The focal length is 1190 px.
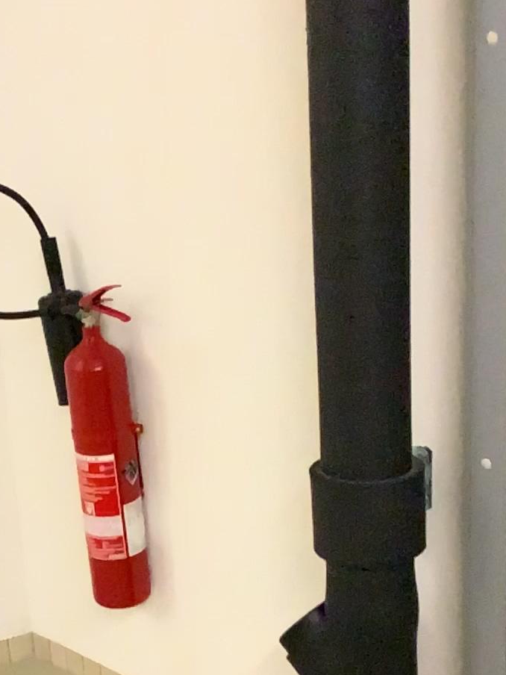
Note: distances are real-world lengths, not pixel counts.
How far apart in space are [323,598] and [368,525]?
0.15 m

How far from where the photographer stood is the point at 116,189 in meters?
2.54

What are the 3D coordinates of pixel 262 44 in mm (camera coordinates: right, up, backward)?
(14, 520, -2183)

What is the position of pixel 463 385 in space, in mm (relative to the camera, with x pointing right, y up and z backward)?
(351, -82, -2012)

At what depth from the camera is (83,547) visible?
2.60 m

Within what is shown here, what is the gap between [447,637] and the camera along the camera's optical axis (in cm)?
215

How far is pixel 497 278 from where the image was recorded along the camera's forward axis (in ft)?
6.14

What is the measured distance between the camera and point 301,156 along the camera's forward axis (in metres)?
2.15

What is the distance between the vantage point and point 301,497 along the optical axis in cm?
232

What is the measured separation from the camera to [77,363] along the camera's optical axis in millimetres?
2537

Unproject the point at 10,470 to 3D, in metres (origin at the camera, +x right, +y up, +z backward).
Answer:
(-0.62, -0.34, -2.99)

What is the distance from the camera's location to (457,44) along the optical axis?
6.32 feet

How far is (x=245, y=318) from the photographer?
2.36m
